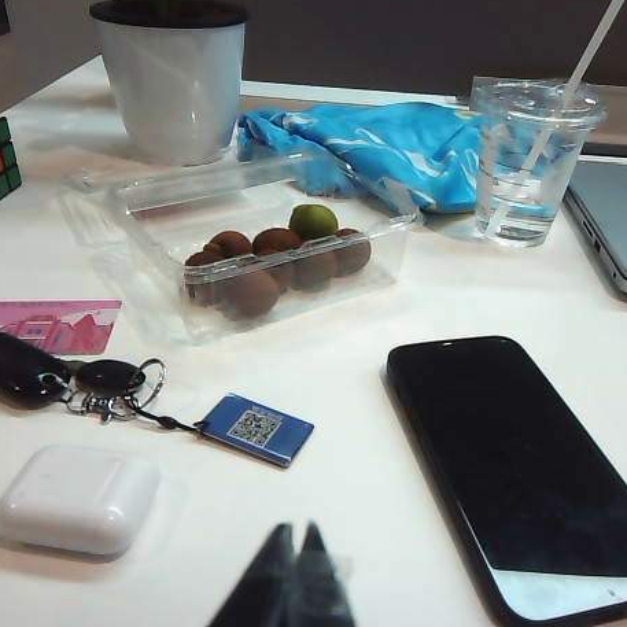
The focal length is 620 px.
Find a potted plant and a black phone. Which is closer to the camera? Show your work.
Potted plant: pixel (174, 72), depth: about 51.6 cm
Black phone: pixel (531, 469), depth: about 28.2 cm
Comparison: 28.2 < 51.6
Answer: black phone
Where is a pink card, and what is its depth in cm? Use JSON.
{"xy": [37, 325], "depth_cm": 36.5}
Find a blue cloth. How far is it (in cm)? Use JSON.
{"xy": [367, 139], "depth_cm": 56.0}
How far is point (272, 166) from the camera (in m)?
0.533
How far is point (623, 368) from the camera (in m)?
0.367
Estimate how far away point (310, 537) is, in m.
0.257
